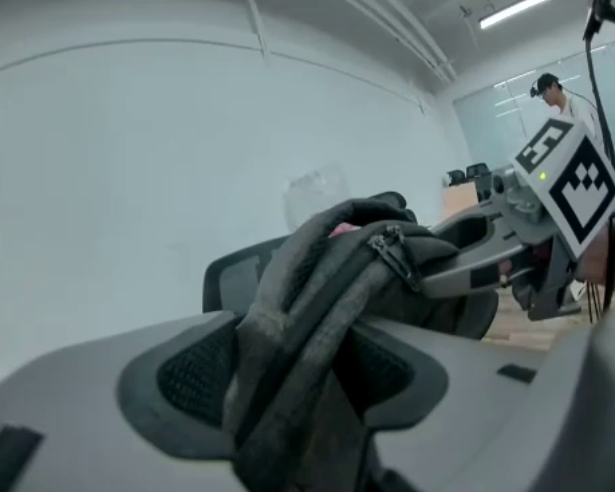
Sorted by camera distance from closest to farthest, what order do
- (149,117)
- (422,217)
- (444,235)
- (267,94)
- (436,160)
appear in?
(444,235) → (149,117) → (267,94) → (422,217) → (436,160)

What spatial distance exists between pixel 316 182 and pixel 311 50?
1.15 meters

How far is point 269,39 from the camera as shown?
817mm

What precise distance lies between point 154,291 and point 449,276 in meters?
0.74

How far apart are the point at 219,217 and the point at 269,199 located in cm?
23.5

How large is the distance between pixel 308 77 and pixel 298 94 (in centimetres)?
21.2

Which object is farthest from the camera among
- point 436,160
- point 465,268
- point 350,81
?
point 436,160

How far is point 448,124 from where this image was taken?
3027 mm

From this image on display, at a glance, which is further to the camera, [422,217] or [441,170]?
[441,170]

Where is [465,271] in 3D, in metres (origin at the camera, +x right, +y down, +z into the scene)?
(0.110, 0.020, 0.126)

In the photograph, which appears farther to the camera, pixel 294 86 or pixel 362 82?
pixel 362 82

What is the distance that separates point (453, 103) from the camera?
2.83 m

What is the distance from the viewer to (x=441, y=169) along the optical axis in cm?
231.7

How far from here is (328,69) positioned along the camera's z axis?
1.11 meters

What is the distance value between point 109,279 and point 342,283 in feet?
2.40

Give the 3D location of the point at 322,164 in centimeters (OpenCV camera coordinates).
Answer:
(8.5, -43.0, 101.5)

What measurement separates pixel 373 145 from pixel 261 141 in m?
0.91

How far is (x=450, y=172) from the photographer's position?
2.50 meters

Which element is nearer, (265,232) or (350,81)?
(265,232)

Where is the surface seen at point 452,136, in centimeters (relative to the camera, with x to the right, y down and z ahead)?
(277.6, -193.4, 307.8)

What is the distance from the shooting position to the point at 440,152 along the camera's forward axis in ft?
7.86

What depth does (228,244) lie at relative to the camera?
720 millimetres

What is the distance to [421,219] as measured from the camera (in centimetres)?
176.1
